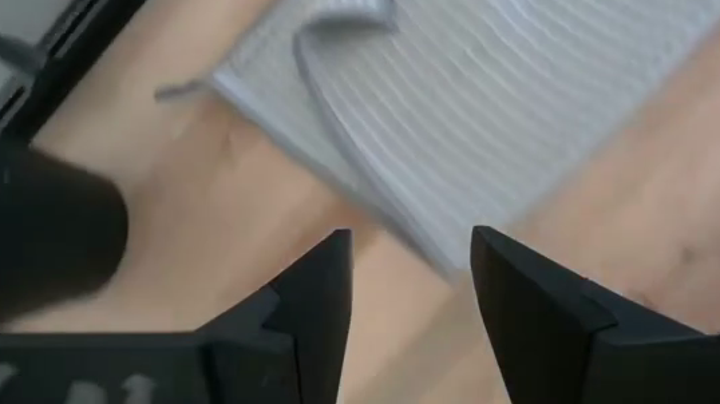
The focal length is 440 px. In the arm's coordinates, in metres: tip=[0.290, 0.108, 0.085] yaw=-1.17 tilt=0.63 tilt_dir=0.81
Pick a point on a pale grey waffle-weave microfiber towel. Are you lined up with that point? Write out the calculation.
Pale grey waffle-weave microfiber towel: pixel (462, 47)
Going straight down, the gripper lands at: (450, 258)
Gap right in the picture ≈ 0.012 m
Gap up in the picture ≈ 0.102 m
Picture right, in the arm's axes = (cos(yaw), sin(yaw)) = (cos(-1.17), sin(-1.17)) = (0.390, -0.921)
Picture up, in the arm's axes = (-sin(yaw), cos(yaw)) = (0.921, 0.390)
Move = gap right * picture right + gap up * picture up = 0.012 * (0.390, -0.921) + 0.102 * (0.921, 0.390) = (0.099, 0.029) m
Target = tip + move = (0.290, 0.108) + (0.099, 0.029) = (0.389, 0.137) m
Distance to move = sqrt(0.099^2 + 0.029^2) = 0.103 m
Lined up (within 0.02 m)? 0.103 >= 0.02, so no
